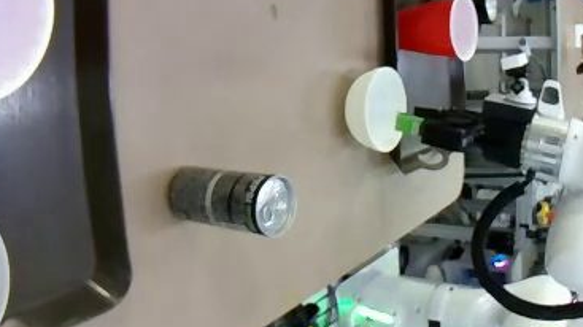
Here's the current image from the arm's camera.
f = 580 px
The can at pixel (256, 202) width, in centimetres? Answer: 5.1 cm.
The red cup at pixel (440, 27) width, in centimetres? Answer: 9.1 cm.
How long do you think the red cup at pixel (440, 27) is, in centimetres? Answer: 14.1 cm.
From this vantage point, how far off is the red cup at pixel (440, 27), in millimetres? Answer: 940 mm.
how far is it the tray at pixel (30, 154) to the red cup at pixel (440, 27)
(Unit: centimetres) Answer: 69.1 cm.
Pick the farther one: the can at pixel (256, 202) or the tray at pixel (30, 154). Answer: The can.
